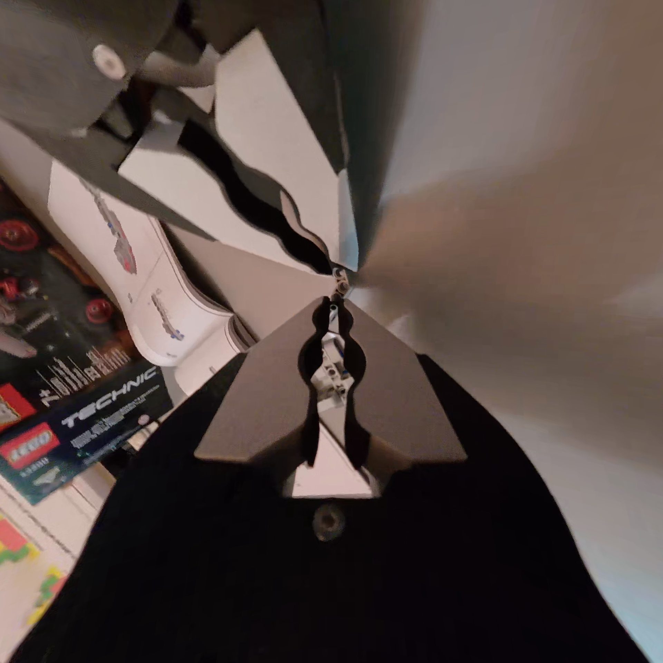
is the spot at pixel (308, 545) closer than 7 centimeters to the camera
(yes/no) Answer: yes
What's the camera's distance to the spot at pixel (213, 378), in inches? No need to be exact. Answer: Its depth is about 3 inches.
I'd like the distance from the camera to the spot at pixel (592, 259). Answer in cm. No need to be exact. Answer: 11 centimeters.
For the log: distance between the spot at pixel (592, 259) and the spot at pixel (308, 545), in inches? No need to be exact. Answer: About 6 inches apart.
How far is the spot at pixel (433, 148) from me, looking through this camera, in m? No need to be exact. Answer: 0.12 meters from the camera.
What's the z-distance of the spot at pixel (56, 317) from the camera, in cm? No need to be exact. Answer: The spot at pixel (56, 317) sits about 26 centimeters away.
